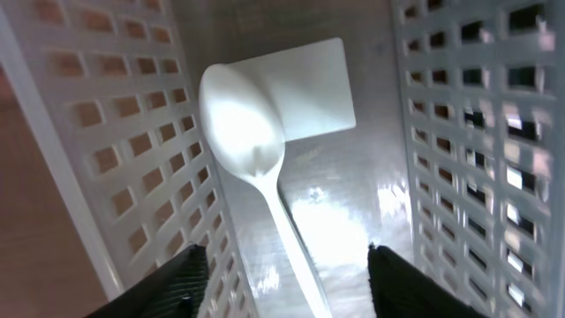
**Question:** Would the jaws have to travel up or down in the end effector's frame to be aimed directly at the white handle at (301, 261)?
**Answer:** You'd move down.

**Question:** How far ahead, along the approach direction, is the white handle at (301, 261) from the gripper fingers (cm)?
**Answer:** About 6.0 cm, forward only.

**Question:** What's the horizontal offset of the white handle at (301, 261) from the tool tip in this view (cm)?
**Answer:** 1.1 cm right, more or less.

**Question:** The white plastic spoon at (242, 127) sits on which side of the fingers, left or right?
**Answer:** It's left for the white plastic spoon at (242, 127).

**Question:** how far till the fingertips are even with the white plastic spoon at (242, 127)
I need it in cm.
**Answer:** Roughly 6.1 cm.

